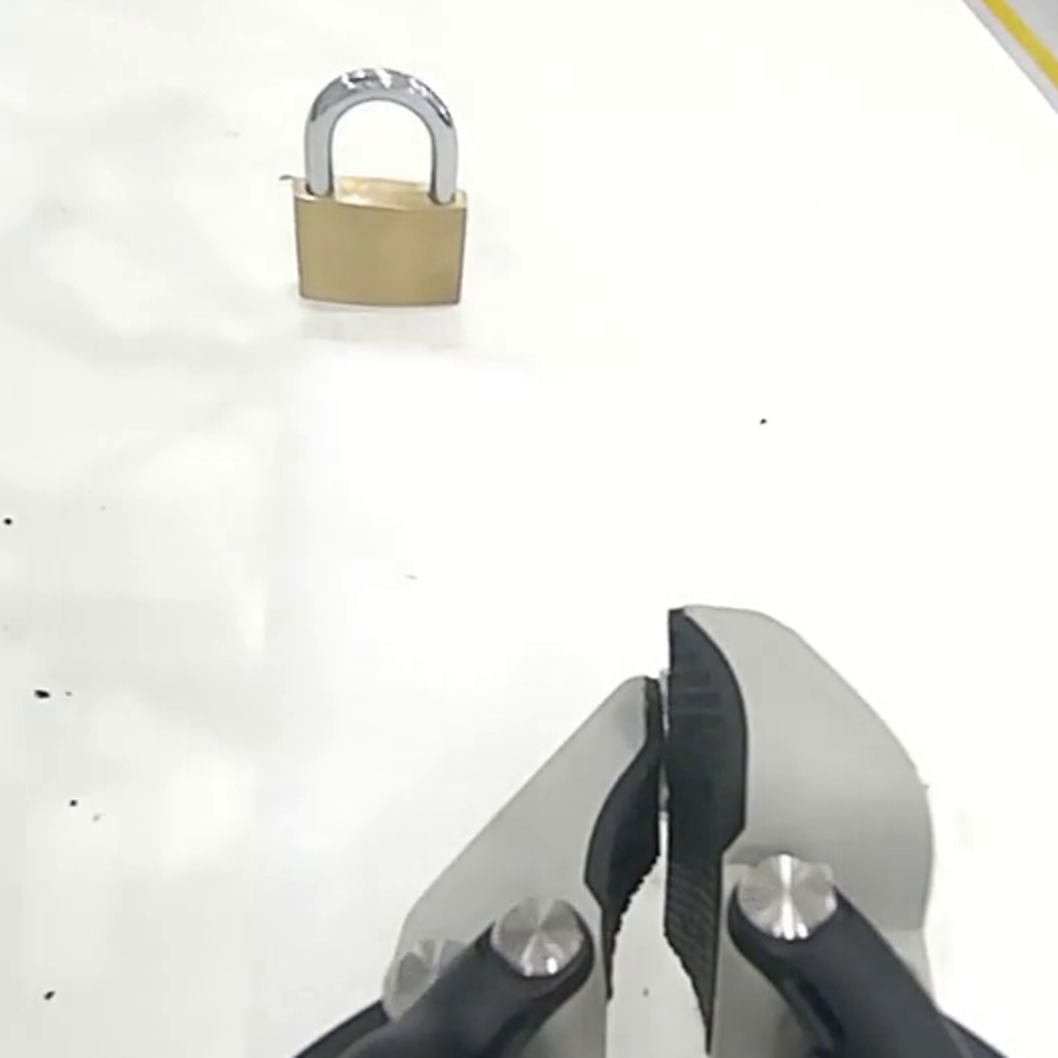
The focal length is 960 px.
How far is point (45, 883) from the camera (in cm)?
17.6
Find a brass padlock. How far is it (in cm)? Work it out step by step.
Position in the image: (375, 239)
Edge pixels: (380, 69), (380, 305)
Size in the image = 305 - 69 = 236 px
Physical size: about 6.0 cm
Depth = focal length * physical size / size in the image = 960 * 6.0 / 236 = 24.4 cm
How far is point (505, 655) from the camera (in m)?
0.22
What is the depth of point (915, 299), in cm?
33.3
